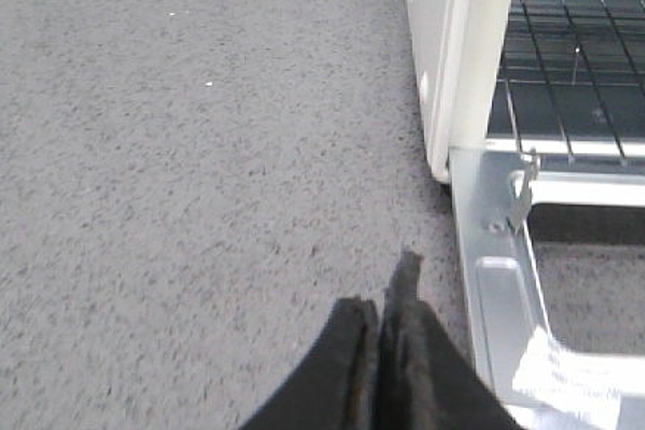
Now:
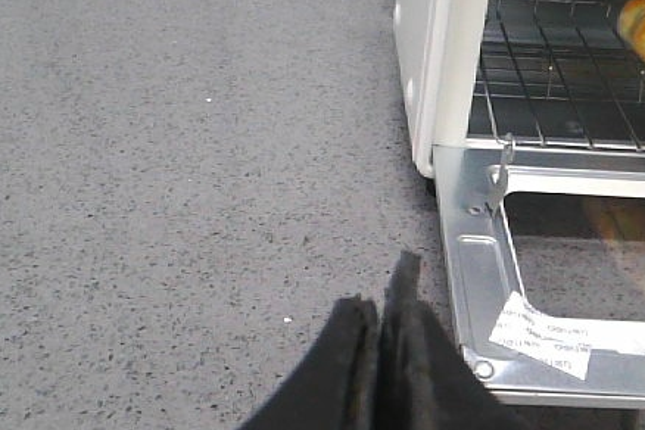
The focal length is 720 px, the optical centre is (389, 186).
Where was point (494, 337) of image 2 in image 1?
[516, 385]
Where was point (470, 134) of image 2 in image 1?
[490, 133]
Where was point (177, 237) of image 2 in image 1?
[178, 249]
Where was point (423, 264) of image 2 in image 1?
[438, 277]
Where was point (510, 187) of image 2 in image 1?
[533, 199]
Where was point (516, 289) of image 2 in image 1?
[540, 324]
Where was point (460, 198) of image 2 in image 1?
[479, 212]
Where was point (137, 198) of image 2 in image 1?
[135, 202]
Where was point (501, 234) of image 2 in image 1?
[524, 257]
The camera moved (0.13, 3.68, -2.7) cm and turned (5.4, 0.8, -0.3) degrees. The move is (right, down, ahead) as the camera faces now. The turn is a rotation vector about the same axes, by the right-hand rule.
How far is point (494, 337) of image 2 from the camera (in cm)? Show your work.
In image 1: (516, 385)
Lens distortion: small
With the camera's turn undone = (516, 385) rotated by (-5.4, -0.8, 0.3) degrees = (508, 460)
Shift in y = 460 - 337 = 123 px
Pixels from centre = 460 - 186 = 274 px
Depth = (focal length * move down - pixels from centre * move ahead) / shift = (720 * 3.68 - 274 * (-2.7)) / 123 = (2649.6 - (-739.8)) / 123 = 3389.4 / 123 = 27.6 cm
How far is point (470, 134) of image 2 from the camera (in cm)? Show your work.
In image 1: (490, 133)
Lens distortion: small
With the camera's turn undone = (490, 133) rotated by (-5.4, -0.8, 0.3) degrees = (480, 201)
Shift in y = 201 - 134 = 67 px
Pixels from centre = 201 - 186 = 15 px
Depth = (focal length * move down - pixels from centre * move ahead) / shift = (720 * 3.68 - 15 * (-2.7)) / 67 = (2649.6 - (-40.5)) / 67 = 2690.1 / 67 = 40.2 cm
